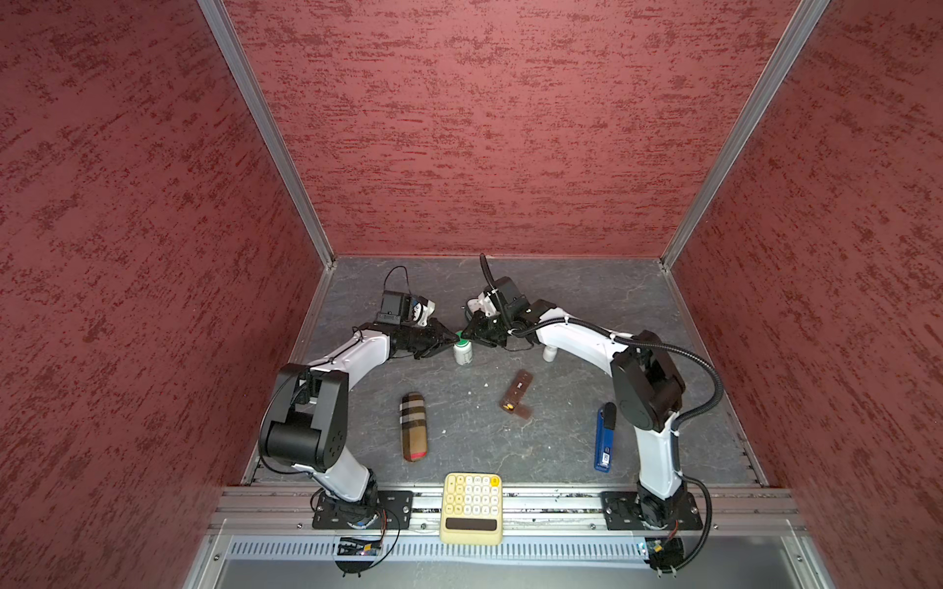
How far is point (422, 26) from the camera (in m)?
0.738
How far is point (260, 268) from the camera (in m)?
0.906
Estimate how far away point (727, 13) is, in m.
0.727
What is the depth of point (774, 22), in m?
0.741
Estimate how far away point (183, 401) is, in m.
0.675
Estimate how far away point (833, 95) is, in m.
0.685
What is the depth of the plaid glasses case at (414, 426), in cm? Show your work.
Real span ~ 15.9 cm
Edges: (413, 391), (416, 461)
Span in the image = sqrt((416 - 413)**2 + (461 - 391)**2) = 70 px
Focal length ~ 360 px
Depth = focal length * real span / span in the image = 360 * 15.9 / 70 = 81.8 cm
